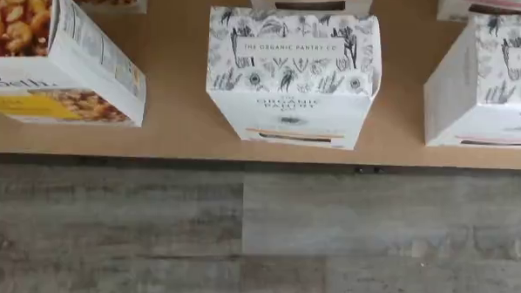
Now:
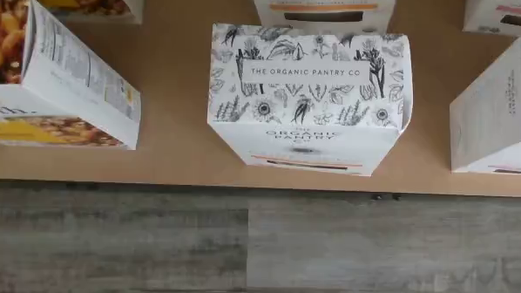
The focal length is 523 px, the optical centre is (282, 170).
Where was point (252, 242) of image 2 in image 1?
[247, 213]
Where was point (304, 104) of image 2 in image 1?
[289, 74]
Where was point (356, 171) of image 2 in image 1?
[340, 144]
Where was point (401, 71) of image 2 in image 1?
[371, 46]
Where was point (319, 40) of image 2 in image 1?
[301, 20]
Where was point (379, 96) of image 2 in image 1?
[352, 67]
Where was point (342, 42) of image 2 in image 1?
[321, 21]
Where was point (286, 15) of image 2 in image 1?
[276, 4]
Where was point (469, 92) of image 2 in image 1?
[437, 72]
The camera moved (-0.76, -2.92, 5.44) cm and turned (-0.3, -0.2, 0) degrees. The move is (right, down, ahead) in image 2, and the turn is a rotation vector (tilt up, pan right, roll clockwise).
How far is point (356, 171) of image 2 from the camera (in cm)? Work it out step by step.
In image 1: (340, 144)
Lens distortion: small
Without the rotation = (340, 144) rotated by (0.3, 0.2, 0) degrees = (342, 141)
Parallax in y = 141 - 171 = -30 px
Pixels from centre = 141 - 170 = -29 px
Depth = (focal length · move down - pixels from centre · move ahead) / parallax = (523 · (-2.92) - (-29) · 5.44) / (-30) = (-1527.16 - (-157.76)) / (-30) = -1369.4 / (-30) = 45.6 cm
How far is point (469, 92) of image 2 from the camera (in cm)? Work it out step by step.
In image 1: (437, 72)
Lens distortion: small
Without the rotation = (437, 72) rotated by (0.3, 0.2, 0) degrees = (439, 69)
Parallax in x = 439 - 469 = -30 px
Pixels from centre = 439 - 282 = 157 px
Depth = (focal length · move right - pixels from centre · move ahead) / parallax = (523 · (-0.76) - 157 · 5.44) / (-30) = (-397.48 - 854.08) / (-30) = -1251.56 / (-30) = 41.7 cm
